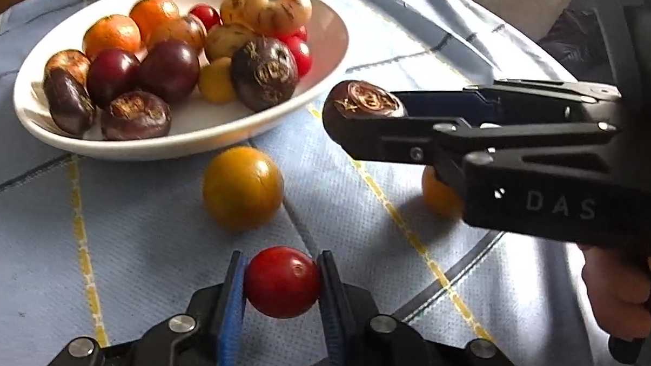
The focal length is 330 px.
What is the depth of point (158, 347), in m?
0.068
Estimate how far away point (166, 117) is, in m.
0.170
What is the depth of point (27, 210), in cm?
15.7
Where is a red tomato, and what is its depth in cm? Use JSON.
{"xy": [281, 278], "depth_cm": 10.6}
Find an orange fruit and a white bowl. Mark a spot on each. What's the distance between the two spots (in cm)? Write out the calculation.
Orange fruit: at (242, 186), depth ≈ 14.0 cm
White bowl: at (227, 127), depth ≈ 14.9 cm
Gap in the image plane ≈ 2.8 cm
Depth gap = 14.9 - 14.0 = 0.9 cm
Distance = √(gap in the image plane² + depth gap²) = √(2.8² + 0.9²) = 2.9 cm
